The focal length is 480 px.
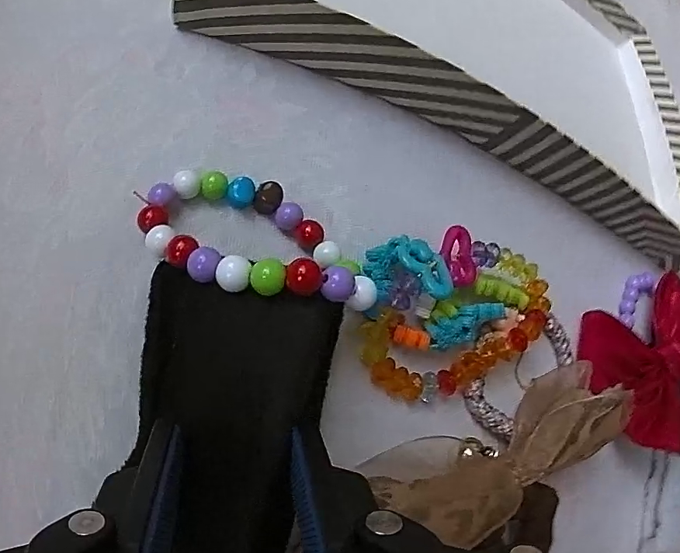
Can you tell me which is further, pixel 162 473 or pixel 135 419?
pixel 135 419

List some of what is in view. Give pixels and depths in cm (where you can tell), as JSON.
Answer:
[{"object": "black pouch", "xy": [237, 410], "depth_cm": 11.5}, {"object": "multicolour bead bracelet", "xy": [237, 271]}, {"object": "tan bow", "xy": [508, 473], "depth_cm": 13.9}]

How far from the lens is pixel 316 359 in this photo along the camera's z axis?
4.83 inches

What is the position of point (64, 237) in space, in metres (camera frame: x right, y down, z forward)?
(-0.084, -0.013, 0.129)

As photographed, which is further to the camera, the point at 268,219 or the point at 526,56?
the point at 526,56

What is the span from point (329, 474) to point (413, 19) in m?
0.23

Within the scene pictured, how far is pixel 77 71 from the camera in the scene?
14.6 cm

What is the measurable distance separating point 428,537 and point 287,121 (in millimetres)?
148

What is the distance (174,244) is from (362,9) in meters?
0.16

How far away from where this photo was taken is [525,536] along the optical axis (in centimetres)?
15.3

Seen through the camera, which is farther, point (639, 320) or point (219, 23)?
point (639, 320)

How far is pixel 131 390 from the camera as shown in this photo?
0.414ft

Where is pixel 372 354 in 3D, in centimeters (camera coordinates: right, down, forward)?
(1.1, 2.5, 15.5)

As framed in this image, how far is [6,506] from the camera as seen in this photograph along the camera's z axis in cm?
10.0

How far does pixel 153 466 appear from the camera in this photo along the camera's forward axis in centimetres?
8.8

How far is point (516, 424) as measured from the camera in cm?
16.3

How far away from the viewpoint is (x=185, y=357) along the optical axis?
0.387 feet

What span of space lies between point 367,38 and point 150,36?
85 millimetres
